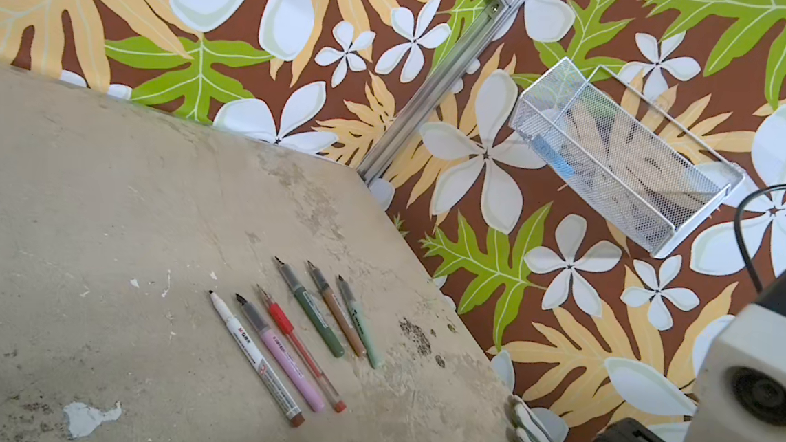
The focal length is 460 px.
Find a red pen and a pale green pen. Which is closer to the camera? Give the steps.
Red pen: pixel (273, 309), depth ≈ 43.2 cm
Pale green pen: pixel (351, 301), depth ≈ 53.6 cm
Depths: 43.2 < 53.6
Closer: red pen
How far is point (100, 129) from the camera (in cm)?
43.9
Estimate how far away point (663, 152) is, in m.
0.662
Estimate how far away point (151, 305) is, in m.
0.351
